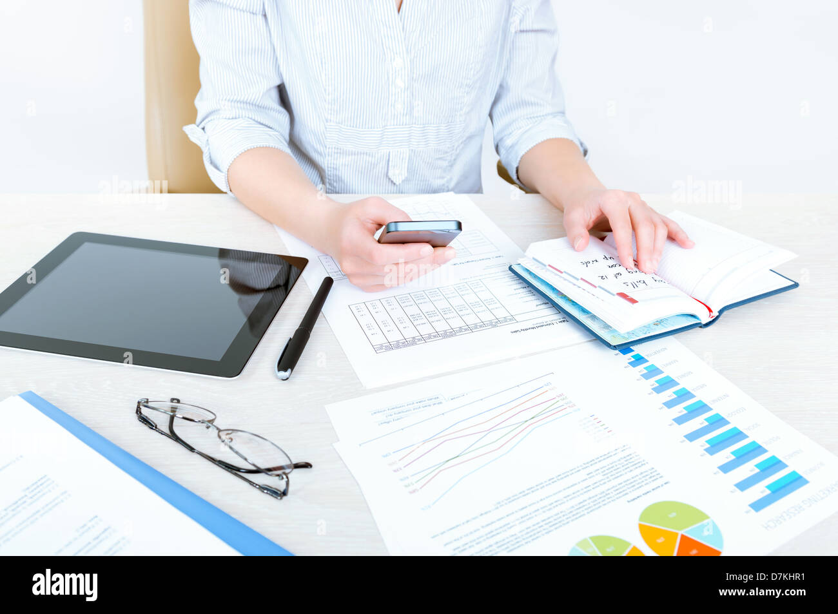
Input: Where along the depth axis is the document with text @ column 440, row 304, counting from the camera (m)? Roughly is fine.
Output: I'd estimate 0.65 m.
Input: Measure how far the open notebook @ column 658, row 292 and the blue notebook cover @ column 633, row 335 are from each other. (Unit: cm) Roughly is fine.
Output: Somewhere around 5 cm.
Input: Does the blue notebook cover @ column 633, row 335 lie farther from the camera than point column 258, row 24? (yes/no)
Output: no
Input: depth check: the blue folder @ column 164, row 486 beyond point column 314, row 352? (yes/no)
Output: no
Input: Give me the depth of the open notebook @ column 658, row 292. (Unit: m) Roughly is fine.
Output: Roughly 0.63 m from the viewpoint.
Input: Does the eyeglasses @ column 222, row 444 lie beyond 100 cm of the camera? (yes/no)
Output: no
